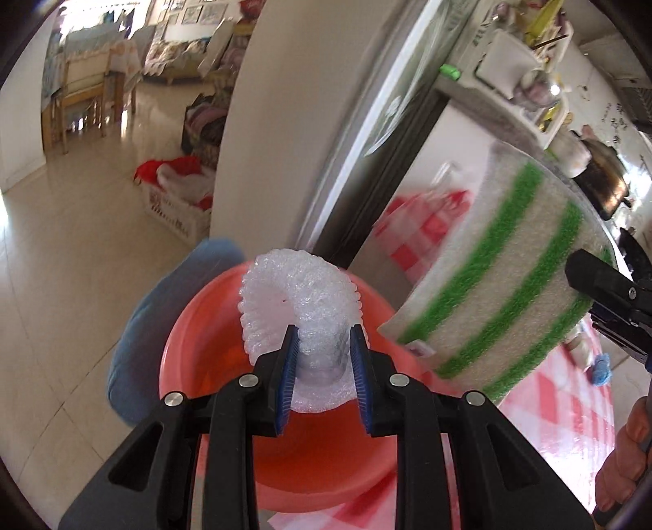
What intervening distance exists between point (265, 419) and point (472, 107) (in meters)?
0.576

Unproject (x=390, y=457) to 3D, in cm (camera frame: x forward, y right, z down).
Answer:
(14.8, 4.8, 14.4)

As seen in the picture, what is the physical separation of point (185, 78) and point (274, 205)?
4.105m

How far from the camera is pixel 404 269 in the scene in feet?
1.953

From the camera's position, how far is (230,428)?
54 millimetres

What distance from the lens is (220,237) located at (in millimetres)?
505

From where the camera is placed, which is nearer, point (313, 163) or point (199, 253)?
point (199, 253)

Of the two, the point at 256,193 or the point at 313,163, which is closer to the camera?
the point at 313,163

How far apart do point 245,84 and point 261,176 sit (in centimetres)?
16.1

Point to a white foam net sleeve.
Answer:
(299, 298)

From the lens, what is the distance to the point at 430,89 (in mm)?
410

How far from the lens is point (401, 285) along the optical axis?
655mm

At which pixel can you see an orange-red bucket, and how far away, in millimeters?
[195,326], 161 millimeters

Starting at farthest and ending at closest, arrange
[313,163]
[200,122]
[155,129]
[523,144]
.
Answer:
[155,129] > [200,122] > [523,144] > [313,163]

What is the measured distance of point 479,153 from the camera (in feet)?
1.412

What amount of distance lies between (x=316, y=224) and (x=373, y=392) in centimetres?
27.7

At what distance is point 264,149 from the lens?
1.088 ft

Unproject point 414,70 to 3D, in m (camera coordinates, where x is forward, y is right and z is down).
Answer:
(0.351, 0.169, -0.387)

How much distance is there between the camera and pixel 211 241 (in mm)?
246
